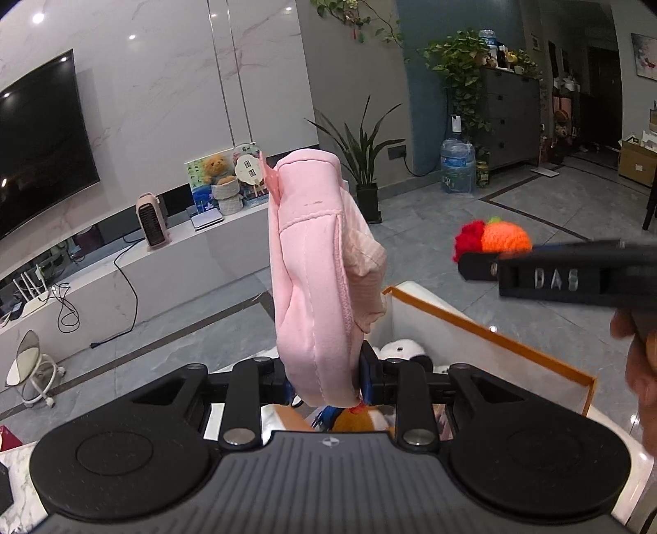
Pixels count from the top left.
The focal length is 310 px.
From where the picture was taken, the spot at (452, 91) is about 6.3 feet away.
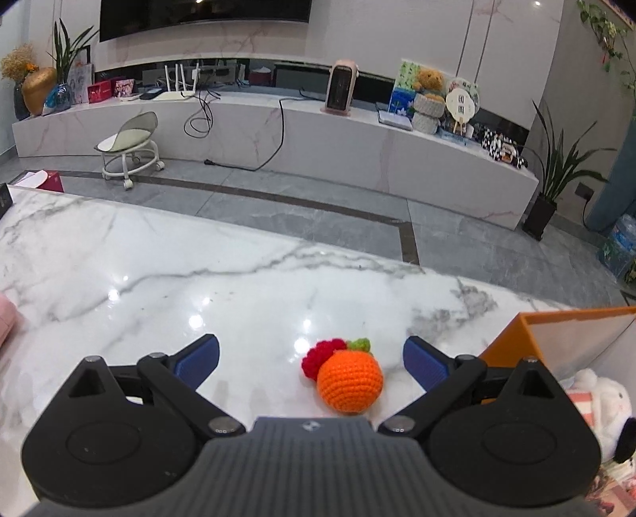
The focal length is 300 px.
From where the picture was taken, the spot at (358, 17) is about 3.2 feet away.
